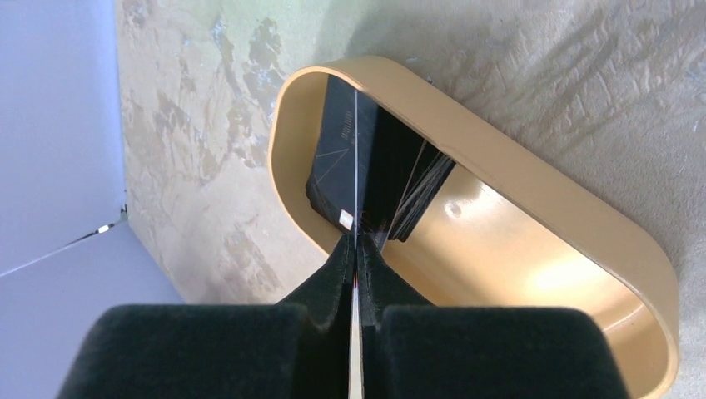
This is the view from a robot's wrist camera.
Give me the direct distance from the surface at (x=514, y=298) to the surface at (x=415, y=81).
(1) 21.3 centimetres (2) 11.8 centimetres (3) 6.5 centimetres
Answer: (2) 11.8 centimetres
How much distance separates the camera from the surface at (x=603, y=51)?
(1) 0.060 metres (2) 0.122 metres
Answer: (2) 0.122 metres
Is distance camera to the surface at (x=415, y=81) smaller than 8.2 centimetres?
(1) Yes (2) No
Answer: (2) No
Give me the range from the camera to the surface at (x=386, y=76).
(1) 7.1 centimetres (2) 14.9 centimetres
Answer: (2) 14.9 centimetres
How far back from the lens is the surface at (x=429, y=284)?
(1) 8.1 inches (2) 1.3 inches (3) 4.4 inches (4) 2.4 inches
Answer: (1) 8.1 inches
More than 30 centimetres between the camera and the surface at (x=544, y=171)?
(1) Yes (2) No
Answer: (2) No
